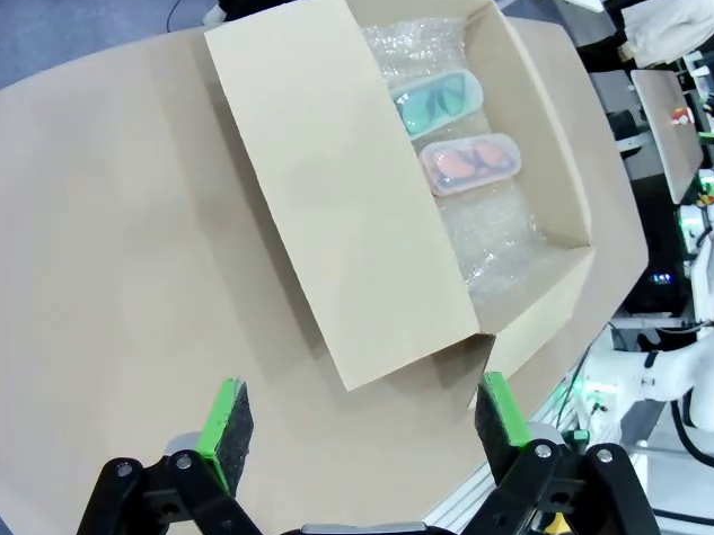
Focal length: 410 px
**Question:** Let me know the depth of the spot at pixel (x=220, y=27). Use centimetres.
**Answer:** About 30 centimetres from the camera.

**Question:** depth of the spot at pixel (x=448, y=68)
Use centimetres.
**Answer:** About 49 centimetres from the camera.

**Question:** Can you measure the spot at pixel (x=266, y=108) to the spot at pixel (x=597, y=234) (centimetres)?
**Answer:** About 64 centimetres, straight-line.

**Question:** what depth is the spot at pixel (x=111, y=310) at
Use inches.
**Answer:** The depth is 11 inches.

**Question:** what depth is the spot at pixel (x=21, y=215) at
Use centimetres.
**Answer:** Looks like 26 centimetres.

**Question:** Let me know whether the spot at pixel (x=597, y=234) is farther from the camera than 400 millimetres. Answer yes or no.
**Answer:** yes

